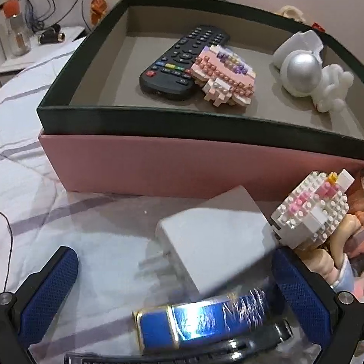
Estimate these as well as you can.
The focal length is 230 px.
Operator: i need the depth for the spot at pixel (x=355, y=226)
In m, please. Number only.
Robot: 0.091
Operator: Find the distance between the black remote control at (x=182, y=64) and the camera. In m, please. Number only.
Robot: 0.181
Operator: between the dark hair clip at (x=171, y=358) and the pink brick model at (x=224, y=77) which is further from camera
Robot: pink brick model
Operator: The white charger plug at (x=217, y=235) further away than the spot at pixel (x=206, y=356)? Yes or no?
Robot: yes
